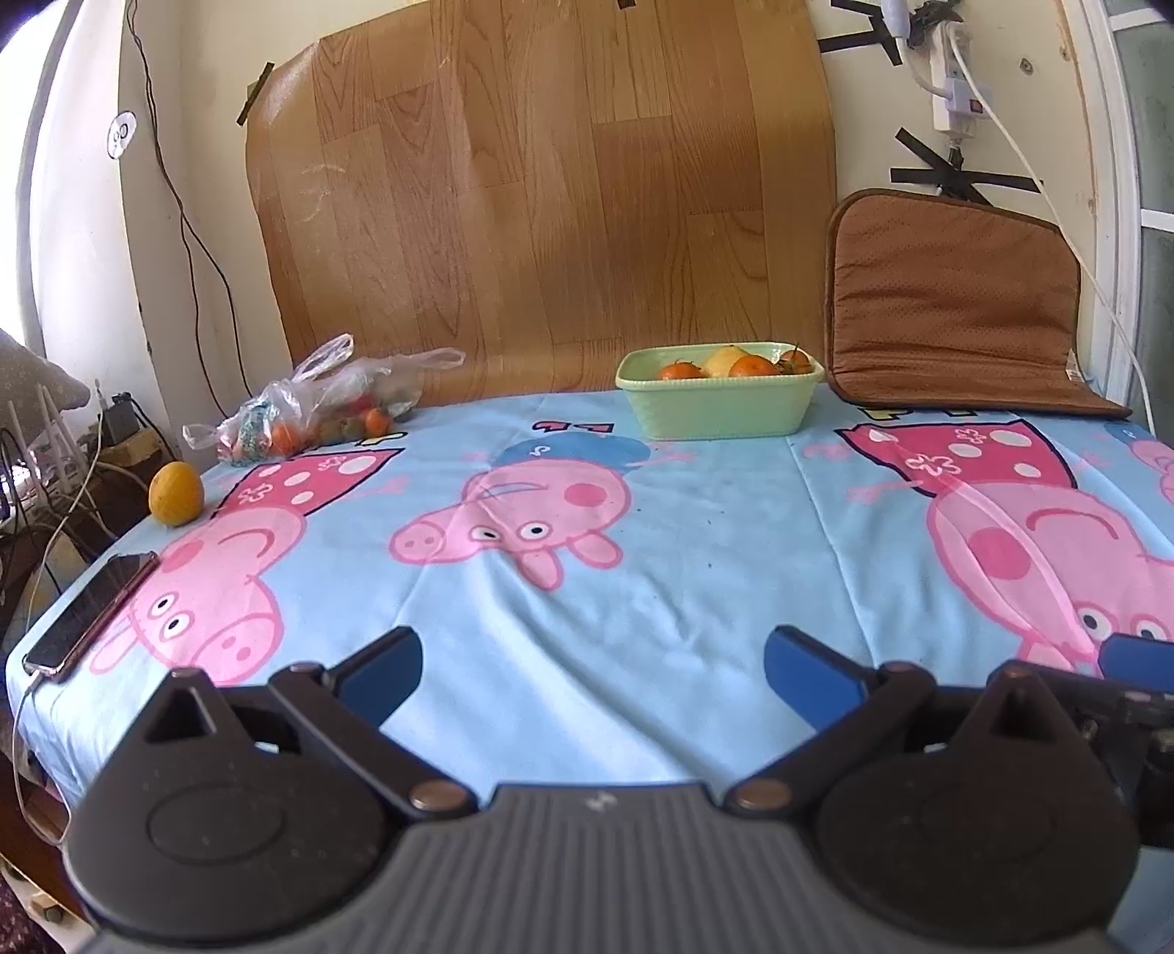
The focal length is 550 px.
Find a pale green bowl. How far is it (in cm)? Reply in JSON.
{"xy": [716, 401], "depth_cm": 41.4}
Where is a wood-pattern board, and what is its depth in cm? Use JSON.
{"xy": [544, 184], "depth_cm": 54.7}
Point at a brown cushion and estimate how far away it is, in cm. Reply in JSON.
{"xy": [954, 301], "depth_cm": 52.0}
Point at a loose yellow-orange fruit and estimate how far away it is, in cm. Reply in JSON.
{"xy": [177, 492], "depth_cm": 41.0}
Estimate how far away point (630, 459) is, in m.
0.420
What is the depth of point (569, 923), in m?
0.037
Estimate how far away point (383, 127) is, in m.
0.525
